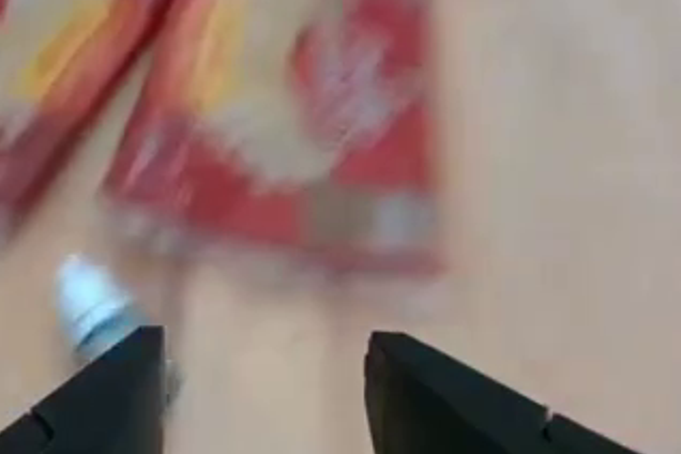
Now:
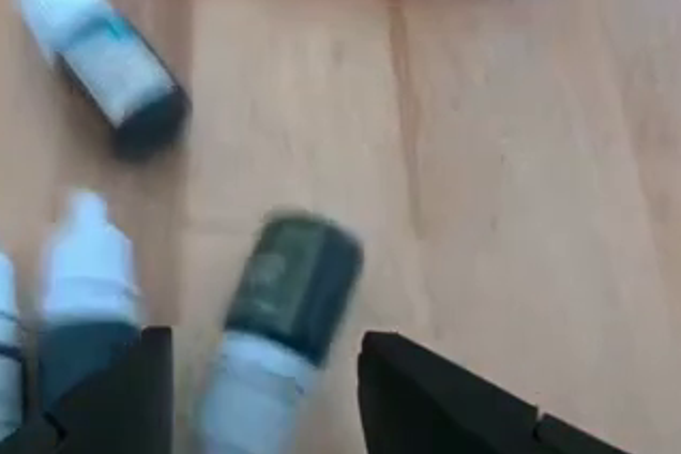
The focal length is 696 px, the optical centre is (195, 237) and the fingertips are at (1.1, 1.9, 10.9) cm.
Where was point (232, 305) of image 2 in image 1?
out of view
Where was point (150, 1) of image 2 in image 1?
[158, 298]
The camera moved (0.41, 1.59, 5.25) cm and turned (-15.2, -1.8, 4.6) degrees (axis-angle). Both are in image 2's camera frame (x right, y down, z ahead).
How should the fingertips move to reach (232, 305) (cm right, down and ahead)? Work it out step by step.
Match in image 1: out of view, so can't triangulate
Estimated depth ≈ 12.3 cm
Right of the camera = (x - centre x) · depth / focal length = (232 - 195) · 12.3 / 696 = 0.7 cm
Down from the camera = (y - centre y) · depth / focal length = (305 - 237) · 12.3 / 696 = 1.2 cm
From the fingertips = (right, down, depth) - fingertips = (0.7, 1.2, 12.3) - (1.1, 1.9, 10.9) = (-0.4, -0.7, 1.4) cm
Between the fingers? no
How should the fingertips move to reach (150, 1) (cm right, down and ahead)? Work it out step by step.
Match in image 1: (158, 298)
Lens distortion: small
Without the rotation = (158, 298) rotated by (15.2, 1.8, -4.6) degrees = (177, 114)
Disparity in y = 114 - 1 = 113 px
Pixels from centre = 114 - 237 = -123 px
Depth = (focal length · move down - pixels from centre · move ahead) / disparity = (696 · 1.59 - (-123) · 5.25) / 113 = (1106.64 - (-645.75)) / 113 = 1752.39 / 113 = 15.5 cm
Right of the camera = (x - centre x) · depth / focal length = (150 - 195) · 15.5 / 696 = -1.0 cm
Down from the camera = (y - centre y) · depth / focal length = (1 - 237) · 15.5 / 696 = -5.3 cm
From the fingertips = (right, down, depth) - fingertips = (-1.0, -5.3, 15.5) - (1.1, 1.9, 10.9) = (-2.1, -7.2, 4.6) cm
Between the fingers? no
